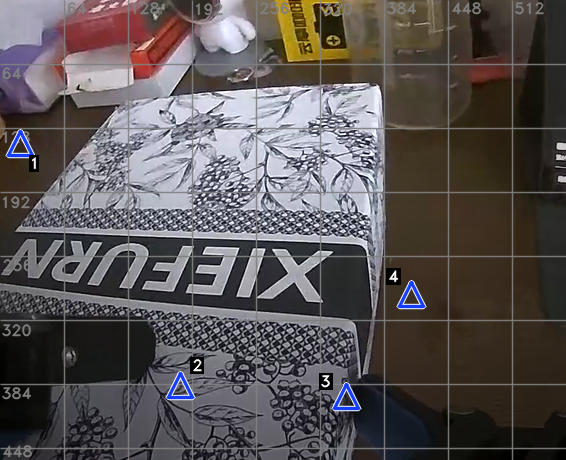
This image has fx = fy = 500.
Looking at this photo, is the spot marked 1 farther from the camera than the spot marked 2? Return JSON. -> {"result": true}
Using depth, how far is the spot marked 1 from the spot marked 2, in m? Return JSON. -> {"result_m": 0.299}
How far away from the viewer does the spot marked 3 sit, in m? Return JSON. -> {"result_m": 0.111}
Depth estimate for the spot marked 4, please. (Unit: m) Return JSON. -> {"result_m": 0.199}
